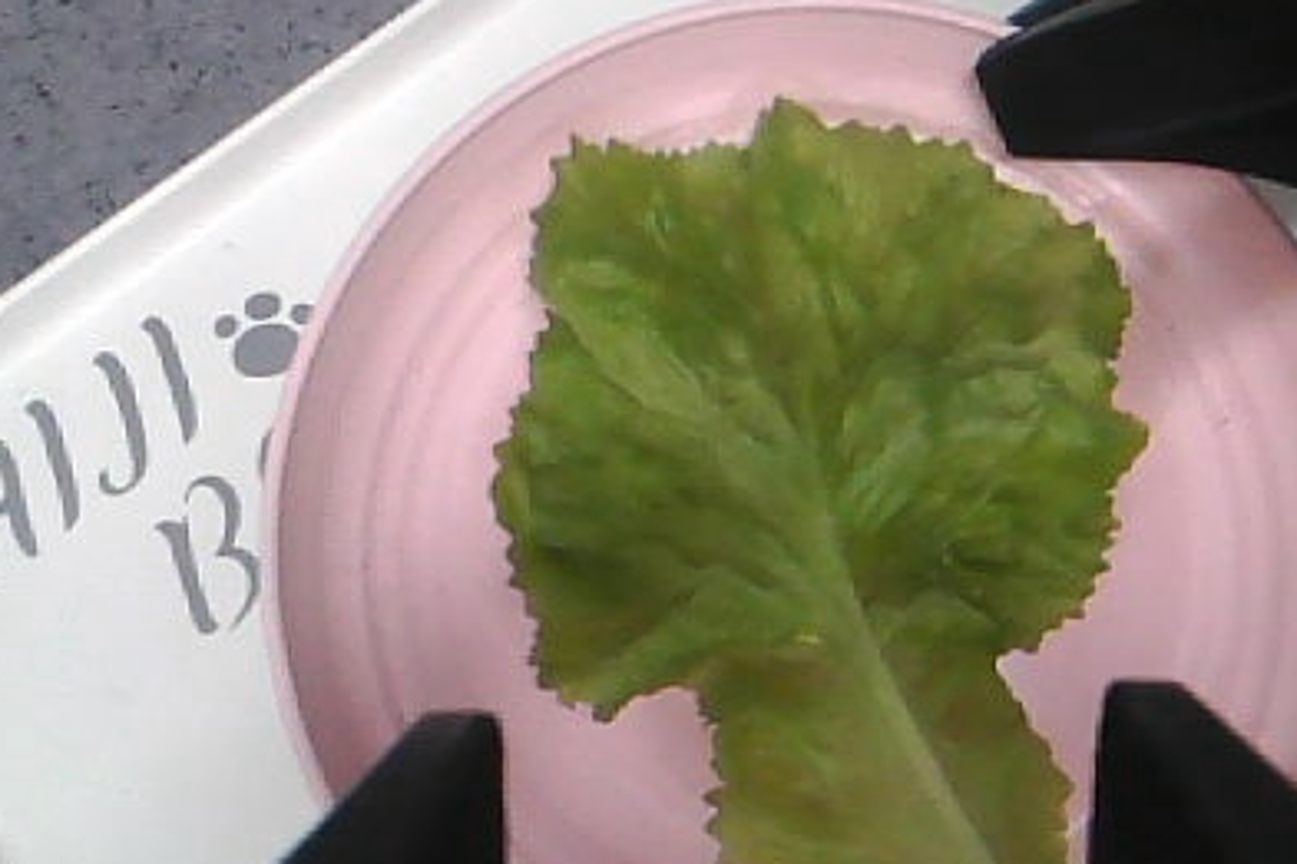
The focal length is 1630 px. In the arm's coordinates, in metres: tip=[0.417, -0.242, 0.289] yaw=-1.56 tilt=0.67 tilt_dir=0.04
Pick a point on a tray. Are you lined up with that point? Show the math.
Tray: at (21, 531)
Going straight down, the gripper lands at: (785, 841)
Offset right in the image ≈ -0.159 m
Offset up in the image ≈ 0.063 m
Image right, in the arm's axes = (cos(yaw), sin(yaw)) = (cos(-1.56), sin(-1.56)) = (0.011, -1.000)
Image up, in the arm's axes = (-sin(yaw), cos(yaw)) = (1.000, 0.011)
Move = offset right × image right + offset up × image up = -0.159 × (0.011, -1.000) + 0.063 × (1.000, 0.011) = (0.061, 0.160) m
Goal = tip + move = (0.417, -0.242) + (0.061, 0.160) = (0.478, -0.082) m
Length of the move = √(0.061² + 0.160²) = 0.171 m
Lined up (within 0.02 m)? 0.171 ≥ 0.02, so no
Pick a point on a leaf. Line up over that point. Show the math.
Leaf: at (815, 448)
Going straight down, the gripper lands at: (785, 841)
Offset right in the image ≈ 0.004 m
Offset up in the image ≈ 0.058 m
Image right, in the arm's axes = (cos(yaw), sin(yaw)) = (cos(-1.56), sin(-1.56)) = (0.011, -1.000)
Image up, in the arm's axes = (-sin(yaw), cos(yaw)) = (1.000, 0.011)
Move = offset right × image right + offset up × image up = 0.004 × (0.011, -1.000) + 0.058 × (1.000, 0.011) = (0.058, -0.003) m
Goal = tip + move = (0.417, -0.242) + (0.058, -0.003) = (0.475, -0.245) m
Length of the move = √(0.058² + (-0.003)²) = 0.058 m
Lined up before moving (within 0.02 m)? 0.058 ≥ 0.02, so no
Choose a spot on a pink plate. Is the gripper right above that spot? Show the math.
Pink plate: at (1249, 587)
Going straight down, the gripper lands at: (785, 841)
Offset right in the image ≈ 0.089 m
Offset up in the image ≈ 0.050 m
Image right, in the arm's axes = (cos(yaw), sin(yaw)) = (cos(-1.56), sin(-1.56)) = (0.011, -1.000)
Image up, in the arm's axes = (-sin(yaw), cos(yaw)) = (1.000, 0.011)
Move = offset right × image right + offset up × image up = 0.089 × (0.011, -1.000) + 0.050 × (1.000, 0.011) = (0.051, -0.088) m
Goal = tip + move = (0.417, -0.242) + (0.051, -0.088) = (0.468, -0.330) m
Length of the move = √(0.051² + (-0.088)²) = 0.102 m
Lined up (within 0.02 m)? 0.102 ≥ 0.02, so no
